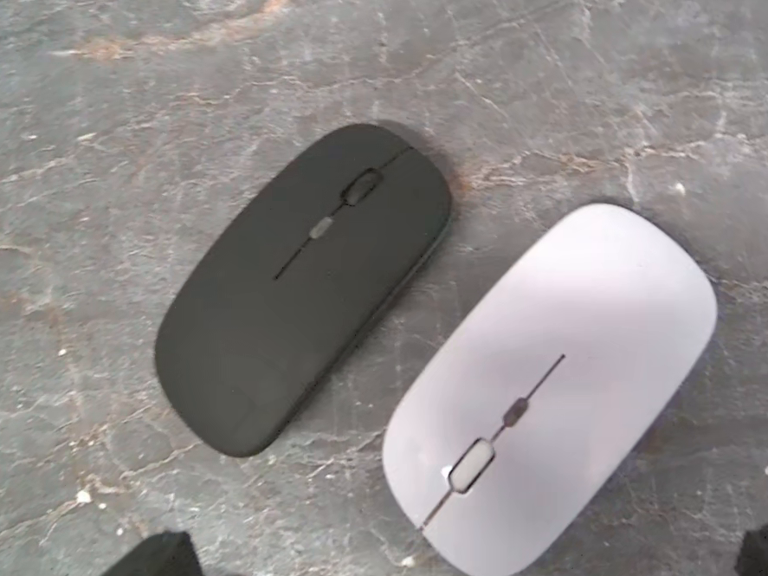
To swap the black mouse at (310,261) and the white mouse at (529,405), which way should someone at the camera slide the black mouse at (310,261), right or left?
right
If the black mouse at (310,261) is struck on the side facing away from the white mouse at (529,405), which way does it get knocked from the camera's view, left or right?
right
